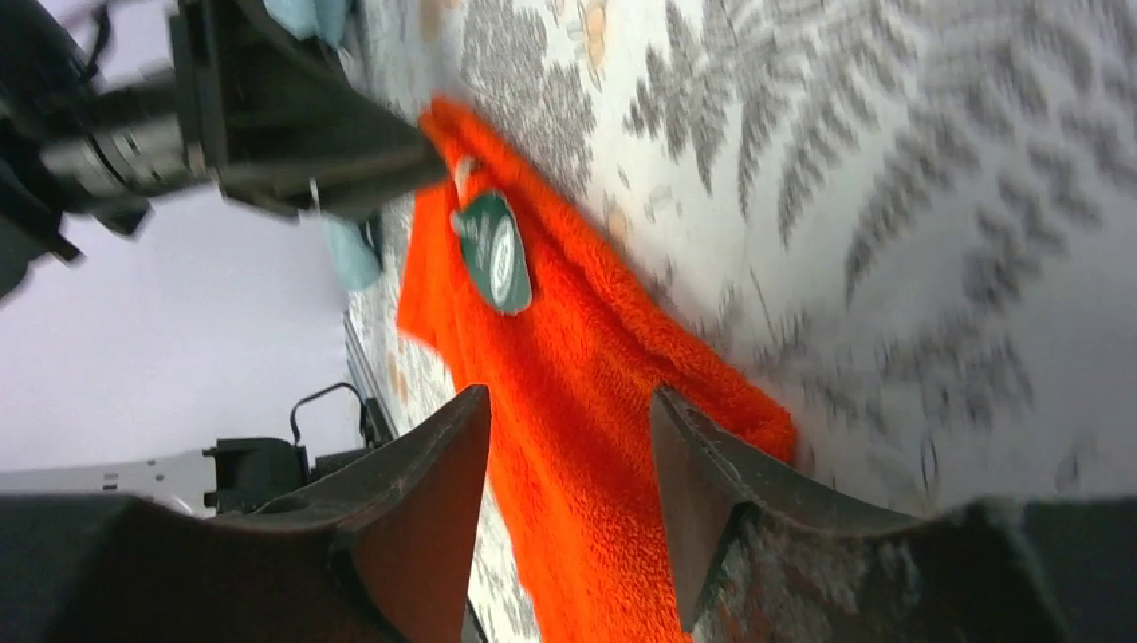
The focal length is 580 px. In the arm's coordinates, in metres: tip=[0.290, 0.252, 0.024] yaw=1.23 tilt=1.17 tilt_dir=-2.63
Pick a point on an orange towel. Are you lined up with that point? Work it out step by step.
Orange towel: pixel (574, 361)
Going straight down, the gripper lands at: (630, 384)
Error right in the image ~ -0.029 m
Error up in the image ~ 0.000 m
Image right, in the arm's axes = (cos(yaw), sin(yaw)) = (cos(1.23), sin(1.23)) = (0.334, 0.942)
Image up, in the arm's axes = (-sin(yaw), cos(yaw)) = (-0.942, 0.334)
Move = error right * image right + error up * image up = -0.029 * (0.334, 0.942) + 0.000 * (-0.942, 0.334) = (-0.010, -0.027) m
Target = tip + move = (0.290, 0.252) + (-0.010, -0.027) = (0.280, 0.225) m
Distance to move = sqrt((-0.010)**2 + (-0.027)**2) = 0.029 m
Lined up (within 0.02 m)? 0.029 >= 0.02, so no
